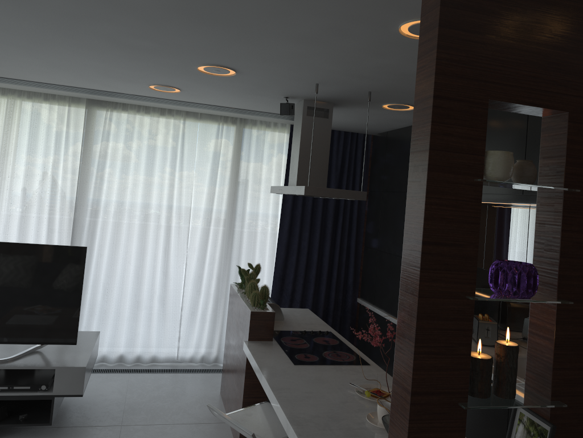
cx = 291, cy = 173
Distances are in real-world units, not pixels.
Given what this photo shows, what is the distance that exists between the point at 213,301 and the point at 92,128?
6.96 ft

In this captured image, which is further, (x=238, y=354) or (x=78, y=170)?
(x=78, y=170)

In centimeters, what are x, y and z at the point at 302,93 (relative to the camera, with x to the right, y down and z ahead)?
(8, -60, 373)

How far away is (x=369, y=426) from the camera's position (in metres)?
2.31

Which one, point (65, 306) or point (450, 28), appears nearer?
point (450, 28)

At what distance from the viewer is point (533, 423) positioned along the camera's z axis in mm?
1497

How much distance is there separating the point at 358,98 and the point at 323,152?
20.4 inches

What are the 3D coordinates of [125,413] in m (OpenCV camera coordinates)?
(-1.29, 1.85, 3.89)

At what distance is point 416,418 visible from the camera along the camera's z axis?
4.42 feet

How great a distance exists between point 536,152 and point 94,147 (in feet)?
12.8

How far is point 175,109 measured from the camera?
16.8 feet

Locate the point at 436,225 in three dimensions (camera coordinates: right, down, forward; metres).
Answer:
(0.40, 0.14, 1.38)

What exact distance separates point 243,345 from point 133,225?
1977mm

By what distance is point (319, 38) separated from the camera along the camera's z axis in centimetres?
244

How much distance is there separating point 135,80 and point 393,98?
1938mm

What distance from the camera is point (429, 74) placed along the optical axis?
4.64 ft

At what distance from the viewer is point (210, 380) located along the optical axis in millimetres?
4733

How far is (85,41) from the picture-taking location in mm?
2854

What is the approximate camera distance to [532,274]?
1.42 metres

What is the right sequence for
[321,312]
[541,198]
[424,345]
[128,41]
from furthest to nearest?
[321,312] > [128,41] > [541,198] > [424,345]

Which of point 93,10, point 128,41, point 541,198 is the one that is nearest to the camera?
point 541,198

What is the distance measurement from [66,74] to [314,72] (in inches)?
78.5

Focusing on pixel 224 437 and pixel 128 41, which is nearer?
pixel 128 41
